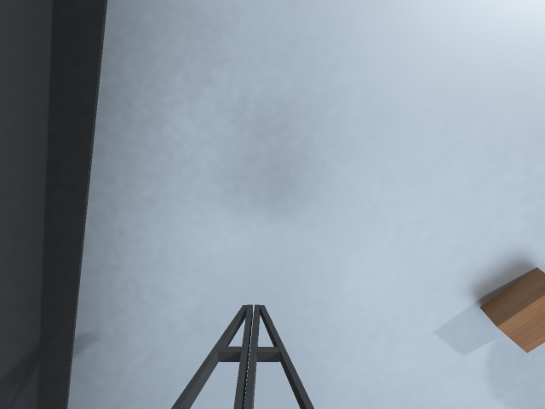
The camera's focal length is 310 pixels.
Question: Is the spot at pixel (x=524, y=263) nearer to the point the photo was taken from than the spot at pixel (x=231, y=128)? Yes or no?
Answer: no

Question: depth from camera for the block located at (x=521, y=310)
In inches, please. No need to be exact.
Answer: 6

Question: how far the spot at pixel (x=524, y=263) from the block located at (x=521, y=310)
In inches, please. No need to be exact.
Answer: 1

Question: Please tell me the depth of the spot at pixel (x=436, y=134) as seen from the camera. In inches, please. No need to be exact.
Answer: 6

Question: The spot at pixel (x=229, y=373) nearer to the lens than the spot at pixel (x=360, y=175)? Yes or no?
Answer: no

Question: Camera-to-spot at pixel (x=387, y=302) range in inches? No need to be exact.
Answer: 7

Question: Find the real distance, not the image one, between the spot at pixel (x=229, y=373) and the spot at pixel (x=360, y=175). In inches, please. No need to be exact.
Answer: 6

